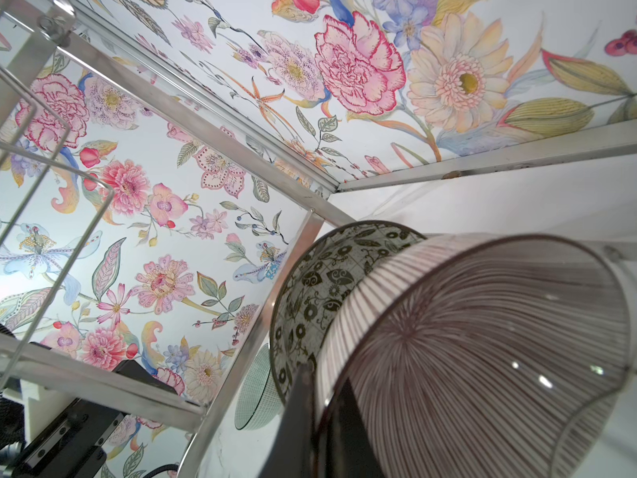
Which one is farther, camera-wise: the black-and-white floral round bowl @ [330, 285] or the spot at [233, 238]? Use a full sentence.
From the camera's viewpoint, the farther of the black-and-white floral round bowl @ [330, 285] and the spot at [233, 238] is the spot at [233, 238].
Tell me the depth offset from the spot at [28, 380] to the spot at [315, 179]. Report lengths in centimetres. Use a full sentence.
Compared with the spot at [28, 380], the spot at [315, 179] is farther from the lens by 64.7 centimeters.
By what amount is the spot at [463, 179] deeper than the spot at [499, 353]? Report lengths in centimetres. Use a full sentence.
With the spot at [499, 353] set to zero depth, the spot at [463, 179] sits at 18.1 centimeters.
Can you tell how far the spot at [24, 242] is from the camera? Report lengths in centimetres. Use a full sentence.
From the lens, the spot at [24, 242] is about 64.1 centimeters away.
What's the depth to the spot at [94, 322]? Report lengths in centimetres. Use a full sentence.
The spot at [94, 322] has a depth from the camera of 70.4 centimeters.
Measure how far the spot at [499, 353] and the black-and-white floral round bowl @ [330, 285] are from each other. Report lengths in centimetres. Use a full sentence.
The vector from the spot at [499, 353] to the black-and-white floral round bowl @ [330, 285] has a length of 10.1 centimeters.
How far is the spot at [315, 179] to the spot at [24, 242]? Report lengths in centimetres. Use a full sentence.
The direct distance between the spot at [315, 179] and the spot at [24, 242] works out to 73.9 centimeters.
